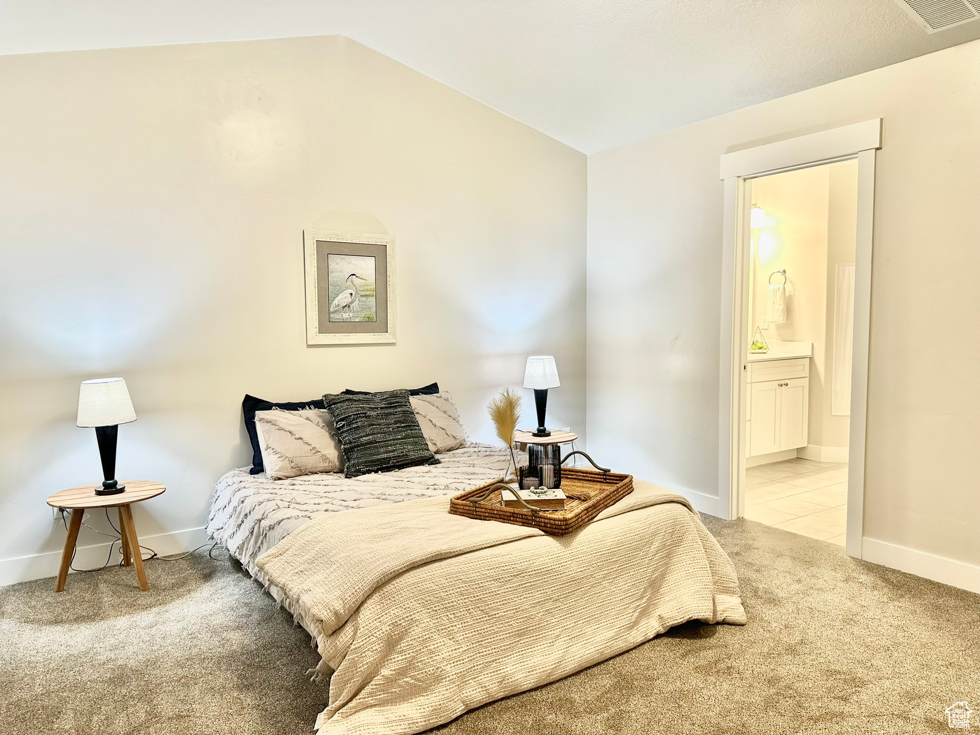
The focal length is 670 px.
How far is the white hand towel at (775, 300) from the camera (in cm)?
572.7
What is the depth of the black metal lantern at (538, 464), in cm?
264.6
